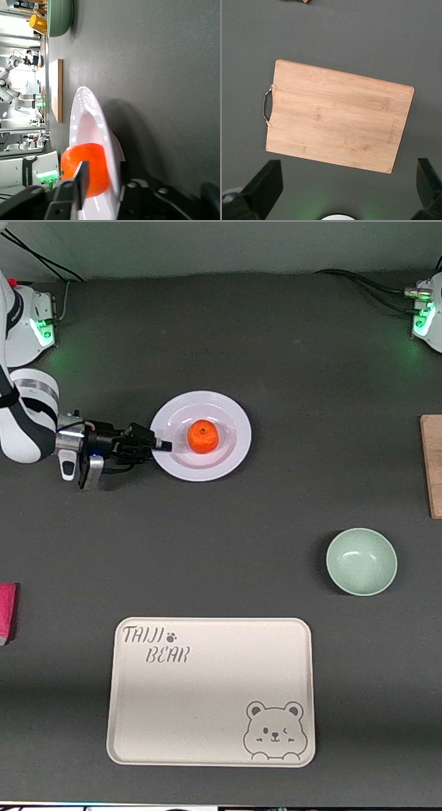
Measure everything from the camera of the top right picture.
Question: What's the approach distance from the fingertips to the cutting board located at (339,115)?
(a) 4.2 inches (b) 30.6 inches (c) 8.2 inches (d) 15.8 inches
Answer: (d)

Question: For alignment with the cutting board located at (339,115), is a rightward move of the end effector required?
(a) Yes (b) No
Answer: (b)

